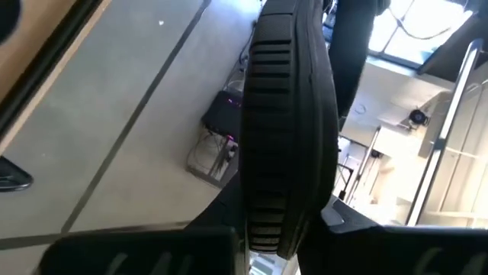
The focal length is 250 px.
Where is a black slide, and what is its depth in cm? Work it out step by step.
Position in the image: (288, 131)
Opposite edges: (241, 129), (337, 129)
Apparent size = 337 − 241 = 96 px
Real size ≈ 2.6 cm
Depth = focal length × real size / apparent size = 250 × 2.6 / 96 = 6.8 cm
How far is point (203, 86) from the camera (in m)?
2.70
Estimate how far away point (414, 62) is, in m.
3.98
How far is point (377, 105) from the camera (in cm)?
469.3
